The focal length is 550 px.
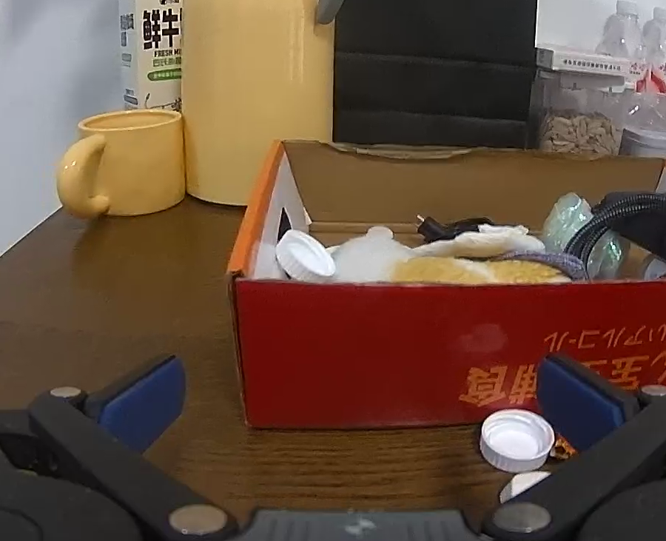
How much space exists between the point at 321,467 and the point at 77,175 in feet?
1.005

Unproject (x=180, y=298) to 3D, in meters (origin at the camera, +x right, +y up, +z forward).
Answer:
(-0.093, -0.018, 0.330)

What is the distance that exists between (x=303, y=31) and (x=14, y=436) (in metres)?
0.414

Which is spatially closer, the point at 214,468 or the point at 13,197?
the point at 214,468

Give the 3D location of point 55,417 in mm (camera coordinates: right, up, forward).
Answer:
(-48, -26, 85)

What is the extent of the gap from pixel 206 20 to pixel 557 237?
12.74 inches

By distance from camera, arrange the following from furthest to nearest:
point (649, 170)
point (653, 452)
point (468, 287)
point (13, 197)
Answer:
point (13, 197), point (649, 170), point (468, 287), point (653, 452)

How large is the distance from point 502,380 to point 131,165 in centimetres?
35.0

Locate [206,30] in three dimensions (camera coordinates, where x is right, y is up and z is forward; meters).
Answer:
(-0.108, 0.198, 0.423)

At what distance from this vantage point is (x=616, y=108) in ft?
1.815

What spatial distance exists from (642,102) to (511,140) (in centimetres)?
22.3

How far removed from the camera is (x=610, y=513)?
5.6cm

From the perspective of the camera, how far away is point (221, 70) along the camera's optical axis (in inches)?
17.03

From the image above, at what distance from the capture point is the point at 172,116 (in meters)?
0.484

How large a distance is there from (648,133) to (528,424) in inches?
21.06

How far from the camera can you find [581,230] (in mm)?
297

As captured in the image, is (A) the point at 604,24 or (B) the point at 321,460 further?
(A) the point at 604,24

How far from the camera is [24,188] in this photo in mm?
754

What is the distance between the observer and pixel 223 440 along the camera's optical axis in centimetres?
22.0

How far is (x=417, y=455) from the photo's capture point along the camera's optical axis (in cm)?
21.4

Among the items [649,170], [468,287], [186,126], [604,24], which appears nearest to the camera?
[468,287]

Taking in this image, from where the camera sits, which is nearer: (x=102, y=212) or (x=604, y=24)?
(x=102, y=212)

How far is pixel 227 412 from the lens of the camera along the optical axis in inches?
9.34
